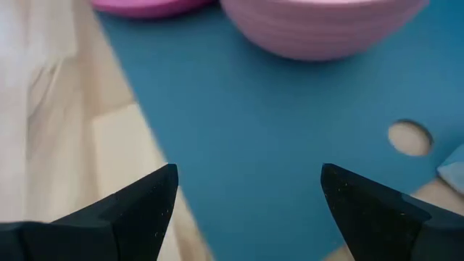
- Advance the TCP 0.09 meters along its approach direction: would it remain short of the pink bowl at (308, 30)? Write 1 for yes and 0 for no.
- 0
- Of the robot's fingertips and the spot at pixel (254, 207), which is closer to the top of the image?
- the robot's fingertips
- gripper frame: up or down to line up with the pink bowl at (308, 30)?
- up
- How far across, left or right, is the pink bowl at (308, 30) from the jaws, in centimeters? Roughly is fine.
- right by 3 centimeters
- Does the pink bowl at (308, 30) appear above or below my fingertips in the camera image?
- above
